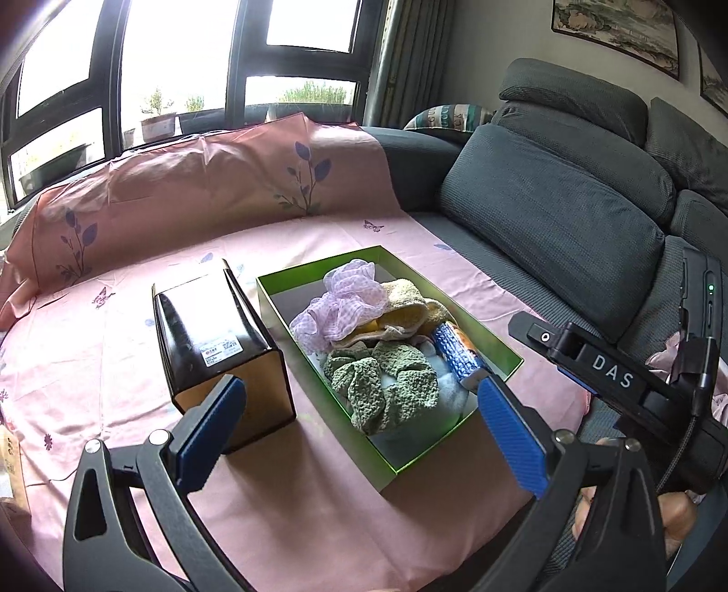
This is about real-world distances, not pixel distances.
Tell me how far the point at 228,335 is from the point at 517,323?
0.201 metres

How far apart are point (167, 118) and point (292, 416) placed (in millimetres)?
1334

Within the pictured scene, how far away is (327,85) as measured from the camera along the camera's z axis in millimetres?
1113

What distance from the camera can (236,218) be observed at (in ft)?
1.808

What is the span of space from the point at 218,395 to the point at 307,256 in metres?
0.415

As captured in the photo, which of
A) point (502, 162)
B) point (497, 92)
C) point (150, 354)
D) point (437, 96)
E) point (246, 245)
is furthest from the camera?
point (437, 96)

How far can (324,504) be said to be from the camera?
198 millimetres

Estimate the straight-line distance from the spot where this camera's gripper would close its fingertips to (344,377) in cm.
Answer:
8.2

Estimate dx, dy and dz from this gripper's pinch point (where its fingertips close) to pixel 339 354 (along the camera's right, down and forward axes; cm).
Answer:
(-2.2, 1.3, 10.7)

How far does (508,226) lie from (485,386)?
2.134 feet

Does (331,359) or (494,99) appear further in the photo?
(494,99)

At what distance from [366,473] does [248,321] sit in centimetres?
17.1

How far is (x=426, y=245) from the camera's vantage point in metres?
0.619

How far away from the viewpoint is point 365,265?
0.934 feet

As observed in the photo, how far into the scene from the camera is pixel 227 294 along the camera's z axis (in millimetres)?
223

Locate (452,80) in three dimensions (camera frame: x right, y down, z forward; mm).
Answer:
(439, -1084, 1029)

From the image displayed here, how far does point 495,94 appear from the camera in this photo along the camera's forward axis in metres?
0.895

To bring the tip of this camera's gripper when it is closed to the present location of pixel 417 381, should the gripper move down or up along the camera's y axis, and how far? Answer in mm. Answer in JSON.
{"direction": "down", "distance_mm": 30}

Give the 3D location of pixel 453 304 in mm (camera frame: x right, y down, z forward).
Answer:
(111, 8, 338)

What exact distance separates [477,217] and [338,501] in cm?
71.9

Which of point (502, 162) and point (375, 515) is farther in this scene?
point (502, 162)

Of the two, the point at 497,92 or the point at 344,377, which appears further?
the point at 497,92

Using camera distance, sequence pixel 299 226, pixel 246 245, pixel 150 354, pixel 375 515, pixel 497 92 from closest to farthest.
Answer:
pixel 375 515, pixel 150 354, pixel 246 245, pixel 299 226, pixel 497 92

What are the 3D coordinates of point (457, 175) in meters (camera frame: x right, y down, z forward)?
(0.278, -0.369, 0.749)

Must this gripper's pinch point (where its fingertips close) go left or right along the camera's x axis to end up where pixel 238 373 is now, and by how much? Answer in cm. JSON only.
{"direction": "left", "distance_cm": 8.7}

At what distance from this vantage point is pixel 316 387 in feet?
0.801

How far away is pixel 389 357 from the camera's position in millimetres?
235
